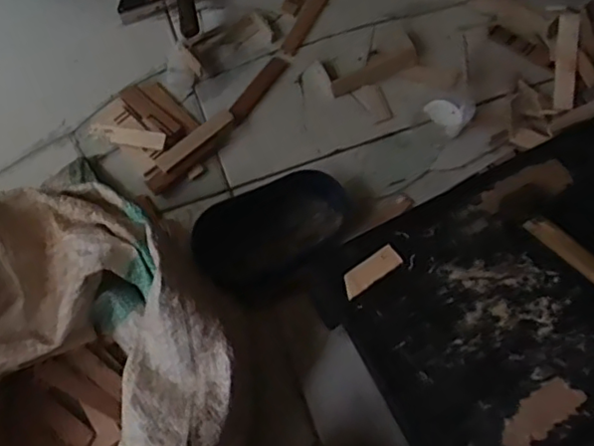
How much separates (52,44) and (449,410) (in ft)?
1.94

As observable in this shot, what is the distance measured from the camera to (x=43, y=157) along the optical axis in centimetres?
69.1

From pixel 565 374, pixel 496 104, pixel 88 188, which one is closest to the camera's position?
pixel 565 374

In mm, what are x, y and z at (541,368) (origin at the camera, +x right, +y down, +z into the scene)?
(176, 105, 479)

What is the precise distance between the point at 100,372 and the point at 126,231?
15.3 cm

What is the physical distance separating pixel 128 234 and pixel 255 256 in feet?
0.47

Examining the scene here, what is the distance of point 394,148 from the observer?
2.265ft

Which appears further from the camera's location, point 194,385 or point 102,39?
point 102,39

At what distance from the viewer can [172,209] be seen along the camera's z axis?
2.186ft

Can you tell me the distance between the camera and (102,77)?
724 millimetres

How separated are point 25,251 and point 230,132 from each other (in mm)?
259

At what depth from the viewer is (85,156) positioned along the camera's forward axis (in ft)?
2.24

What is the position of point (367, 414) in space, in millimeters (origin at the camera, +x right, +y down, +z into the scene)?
(62, 172, 590)

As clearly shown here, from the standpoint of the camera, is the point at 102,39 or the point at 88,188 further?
the point at 102,39

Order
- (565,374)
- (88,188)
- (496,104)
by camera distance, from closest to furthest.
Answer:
(565,374)
(88,188)
(496,104)

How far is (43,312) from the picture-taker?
534mm

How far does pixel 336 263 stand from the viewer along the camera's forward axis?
504 millimetres

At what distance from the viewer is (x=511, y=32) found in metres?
0.74

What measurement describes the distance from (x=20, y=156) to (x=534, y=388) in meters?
0.56

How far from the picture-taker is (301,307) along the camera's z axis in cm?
62.1

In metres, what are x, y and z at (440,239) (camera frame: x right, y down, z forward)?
(0.111, 0.012, 0.506)

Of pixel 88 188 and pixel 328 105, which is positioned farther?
pixel 328 105

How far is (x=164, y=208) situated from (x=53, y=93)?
201 millimetres
